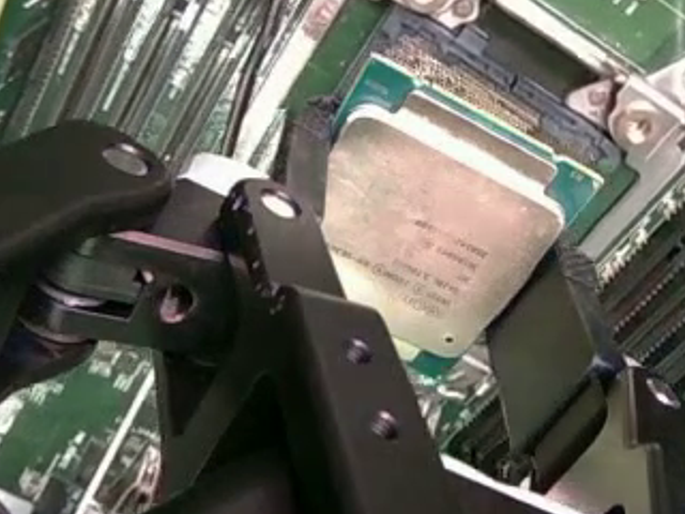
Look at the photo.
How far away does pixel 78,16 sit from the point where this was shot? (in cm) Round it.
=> 15
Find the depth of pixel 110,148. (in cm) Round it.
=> 11
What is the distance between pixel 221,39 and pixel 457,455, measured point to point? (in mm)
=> 112
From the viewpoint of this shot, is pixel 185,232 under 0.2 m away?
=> Yes.
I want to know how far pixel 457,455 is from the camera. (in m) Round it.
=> 0.21
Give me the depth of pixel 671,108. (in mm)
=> 150
